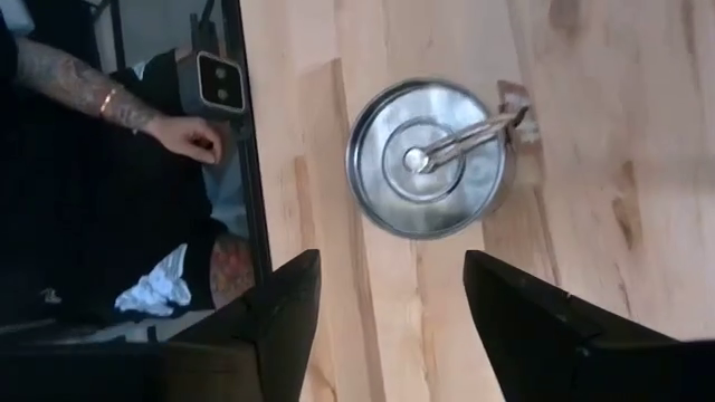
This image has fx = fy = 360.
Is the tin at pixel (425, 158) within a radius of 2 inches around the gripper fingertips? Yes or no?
No.
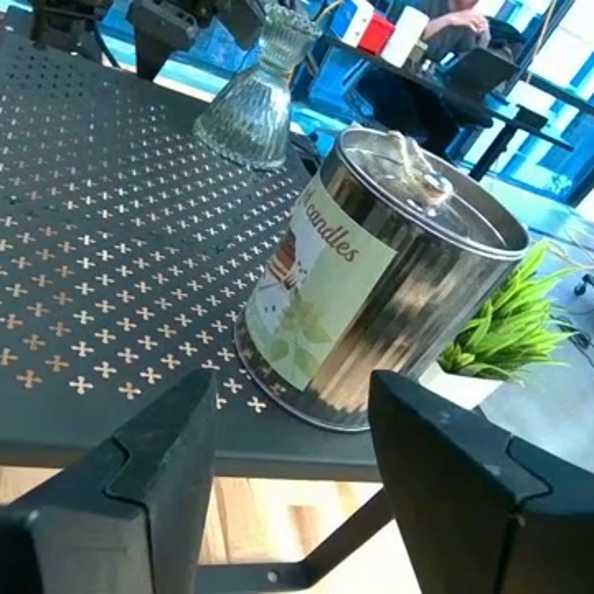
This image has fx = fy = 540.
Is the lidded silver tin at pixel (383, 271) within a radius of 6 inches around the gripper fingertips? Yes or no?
Yes.
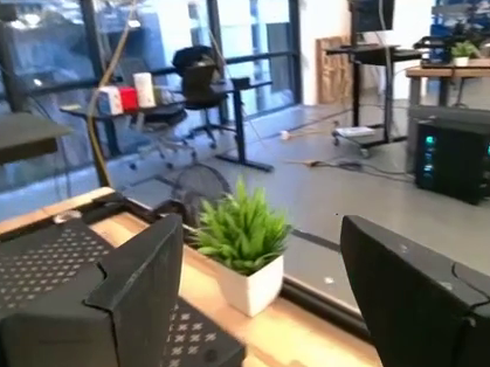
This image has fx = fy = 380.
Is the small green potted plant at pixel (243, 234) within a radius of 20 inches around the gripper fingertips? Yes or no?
Yes.
